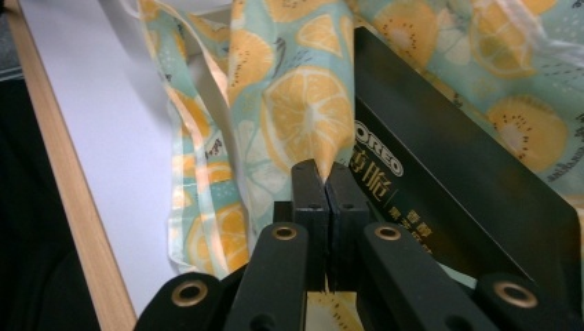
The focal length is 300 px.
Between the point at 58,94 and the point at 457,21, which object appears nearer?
the point at 457,21

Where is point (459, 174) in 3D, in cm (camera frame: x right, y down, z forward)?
(7.5, 0.4, 13.4)

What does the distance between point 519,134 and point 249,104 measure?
142 millimetres

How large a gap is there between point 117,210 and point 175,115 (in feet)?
0.227

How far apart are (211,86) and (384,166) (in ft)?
0.453

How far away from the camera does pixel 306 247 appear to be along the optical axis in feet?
0.214

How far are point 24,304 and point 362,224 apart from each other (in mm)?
248

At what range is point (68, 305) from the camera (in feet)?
0.686

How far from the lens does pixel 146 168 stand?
17.7 centimetres

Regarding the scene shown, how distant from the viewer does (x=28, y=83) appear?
8.43 inches

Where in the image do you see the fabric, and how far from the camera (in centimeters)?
(310, 109), 10.9 centimeters

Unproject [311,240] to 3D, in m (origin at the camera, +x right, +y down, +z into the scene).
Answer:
(0.005, 0.020, 0.079)

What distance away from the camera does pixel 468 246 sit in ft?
0.406

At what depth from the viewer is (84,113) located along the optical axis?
196mm

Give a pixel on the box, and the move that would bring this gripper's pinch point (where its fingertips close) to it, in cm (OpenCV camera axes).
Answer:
[446,171], offset (6.1, -0.4, 2.1)

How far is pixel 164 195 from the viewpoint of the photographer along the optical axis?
0.168 metres

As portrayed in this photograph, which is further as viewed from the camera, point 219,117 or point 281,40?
point 219,117

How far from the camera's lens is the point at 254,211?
0.427 ft

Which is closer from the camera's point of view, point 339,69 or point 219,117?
point 339,69
